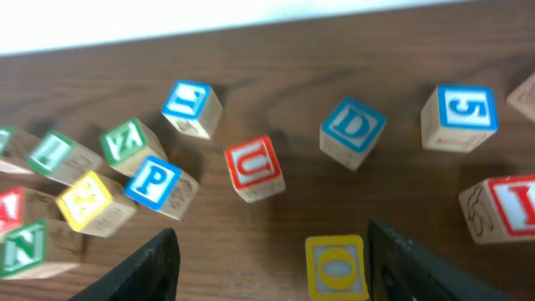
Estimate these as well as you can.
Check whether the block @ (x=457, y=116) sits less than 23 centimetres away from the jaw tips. yes
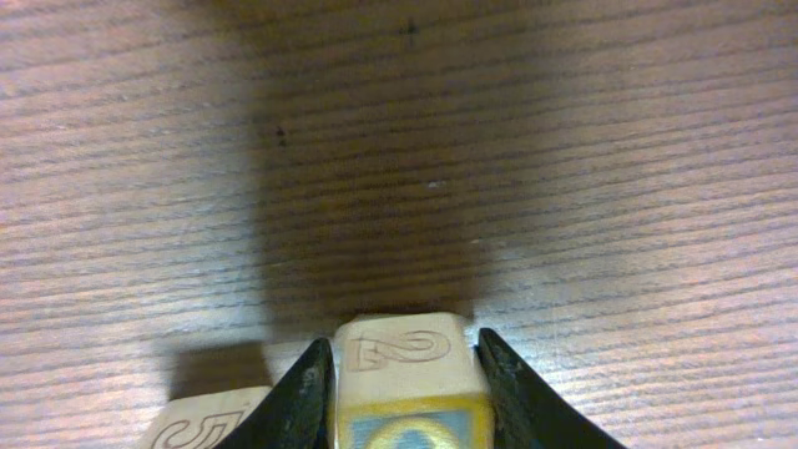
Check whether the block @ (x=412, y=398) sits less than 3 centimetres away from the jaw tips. yes
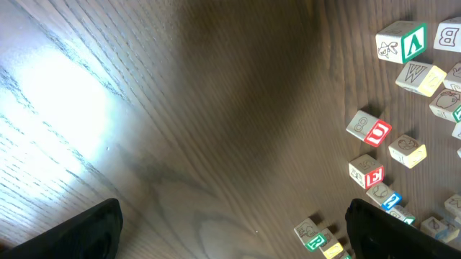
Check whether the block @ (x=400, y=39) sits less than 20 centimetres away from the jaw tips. no
